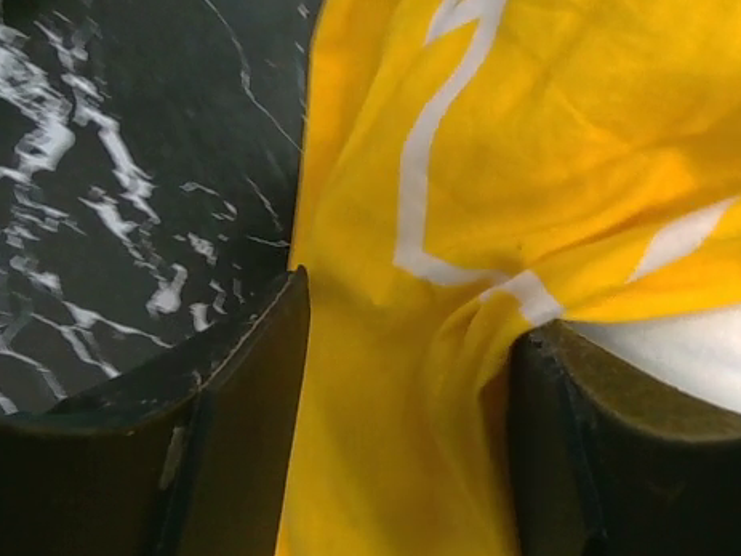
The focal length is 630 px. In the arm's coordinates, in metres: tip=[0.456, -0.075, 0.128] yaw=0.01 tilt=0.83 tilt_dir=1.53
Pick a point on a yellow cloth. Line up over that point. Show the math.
Yellow cloth: pixel (634, 101)
Spot straight below the gripper: (393, 288)
Gap right in the image: about 0.040 m
Gap up in the image: about 0.040 m
Image right, in the arm's axes = (cos(yaw), sin(yaw)) = (cos(0.01), sin(0.01)) = (1.000, 0.010)
Image up, in the arm's axes = (-sin(yaw), cos(yaw)) = (-0.010, 1.000)
Move = gap right * image right + gap up * image up = 0.040 * (1.000, 0.010) + 0.040 * (-0.010, 1.000) = (0.040, 0.040) m
New position = tip + move = (0.456, -0.075) + (0.040, 0.040) = (0.496, -0.035) m
Distance to move = sqrt(0.040^2 + 0.040^2) = 0.057 m
Lined up before moving (within 0.02 m)? 0.057 >= 0.02, so no
